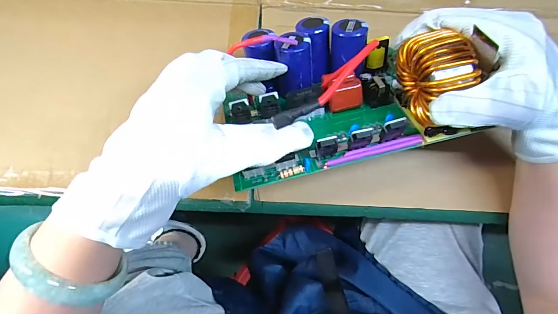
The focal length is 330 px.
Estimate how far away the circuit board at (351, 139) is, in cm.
26.2
